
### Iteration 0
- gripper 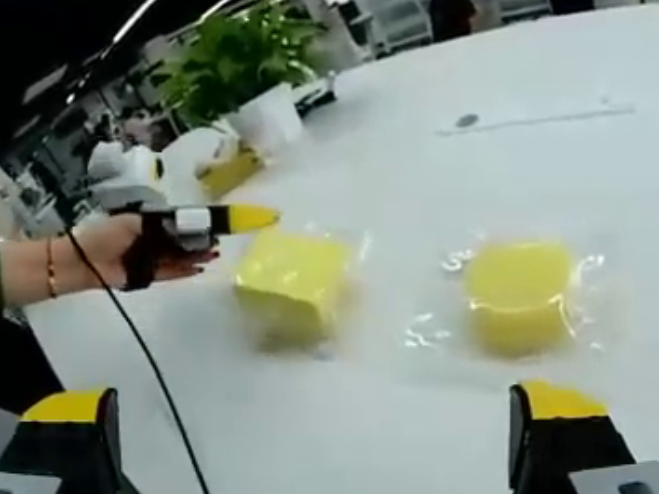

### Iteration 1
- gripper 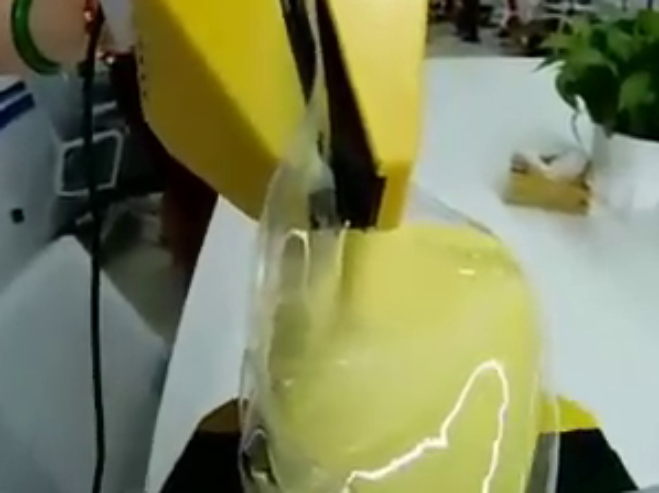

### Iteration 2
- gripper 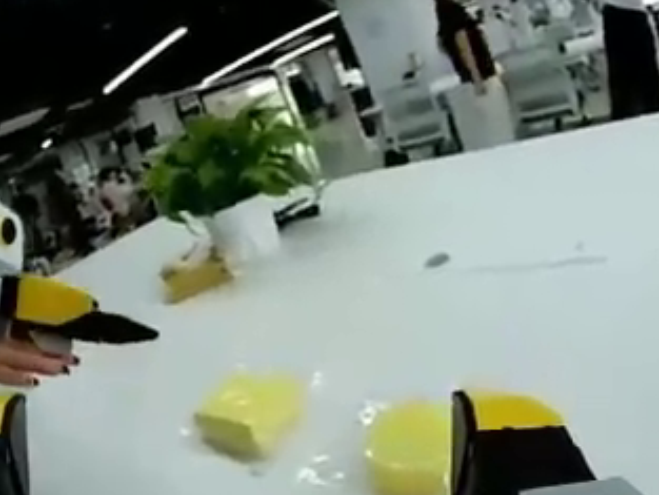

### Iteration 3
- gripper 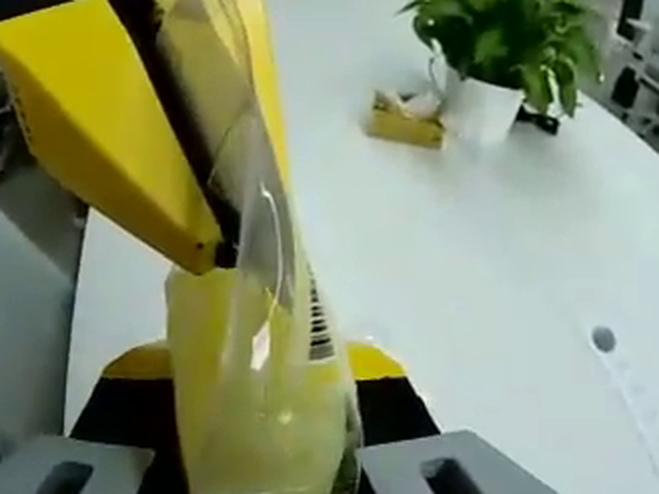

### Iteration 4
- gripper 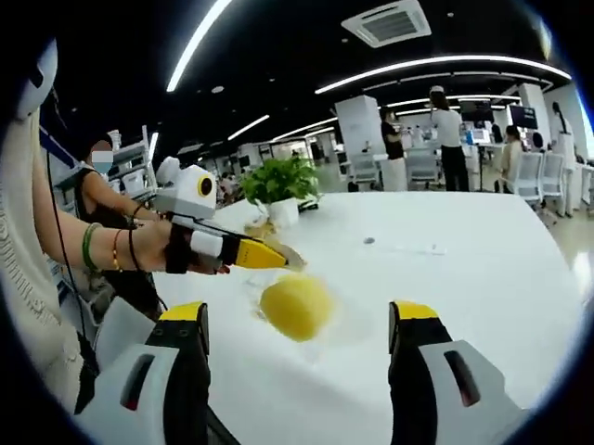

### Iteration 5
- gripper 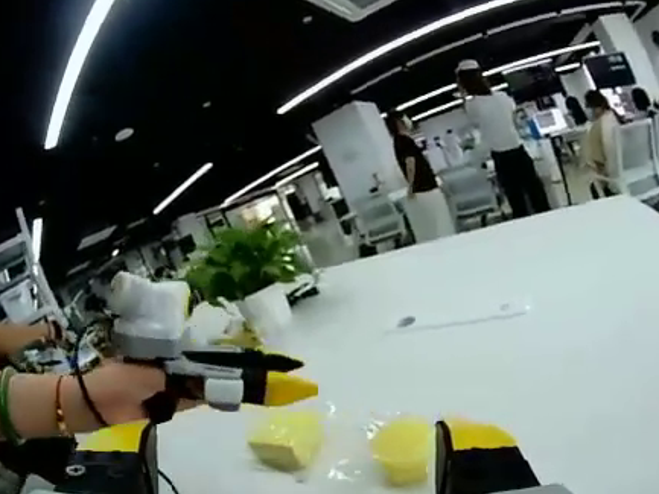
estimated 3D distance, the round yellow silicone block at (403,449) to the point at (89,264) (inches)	235
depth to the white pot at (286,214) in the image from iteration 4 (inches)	35
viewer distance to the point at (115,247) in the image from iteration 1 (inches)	81
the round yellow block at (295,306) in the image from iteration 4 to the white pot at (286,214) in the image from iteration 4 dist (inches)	28
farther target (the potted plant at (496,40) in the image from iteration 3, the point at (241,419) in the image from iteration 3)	potted plant at (496,40) in the image from iteration 3
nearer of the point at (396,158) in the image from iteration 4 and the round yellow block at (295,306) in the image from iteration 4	round yellow block at (295,306) in the image from iteration 4
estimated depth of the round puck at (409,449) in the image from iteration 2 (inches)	11
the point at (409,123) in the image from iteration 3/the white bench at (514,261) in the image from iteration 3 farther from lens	point at (409,123) in the image from iteration 3
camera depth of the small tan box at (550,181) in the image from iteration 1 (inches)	25
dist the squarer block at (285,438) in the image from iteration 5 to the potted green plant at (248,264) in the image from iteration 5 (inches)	22
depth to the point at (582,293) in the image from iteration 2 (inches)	17
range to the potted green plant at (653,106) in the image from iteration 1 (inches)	20
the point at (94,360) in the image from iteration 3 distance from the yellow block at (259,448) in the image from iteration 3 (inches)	16
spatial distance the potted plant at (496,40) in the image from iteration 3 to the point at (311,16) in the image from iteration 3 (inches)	34
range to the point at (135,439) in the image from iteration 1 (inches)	15
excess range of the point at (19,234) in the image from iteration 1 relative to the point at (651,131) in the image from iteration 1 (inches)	47
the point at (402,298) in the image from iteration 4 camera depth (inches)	13
